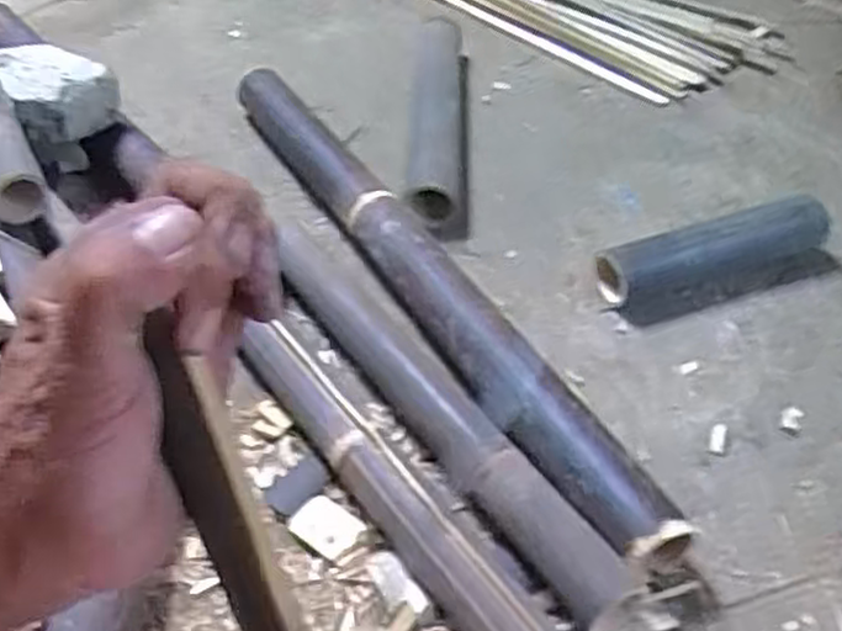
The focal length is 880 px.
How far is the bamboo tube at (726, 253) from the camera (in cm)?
92.6
